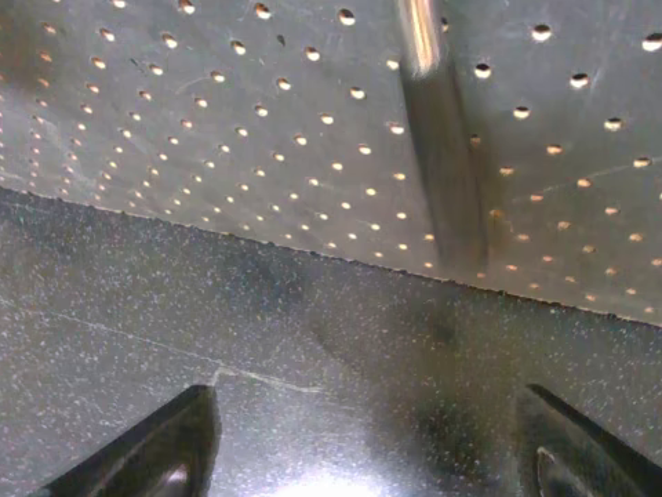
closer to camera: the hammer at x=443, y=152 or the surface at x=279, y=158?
hammer at x=443, y=152
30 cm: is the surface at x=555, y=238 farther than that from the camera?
no
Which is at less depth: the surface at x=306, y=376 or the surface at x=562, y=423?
surface at x=562, y=423
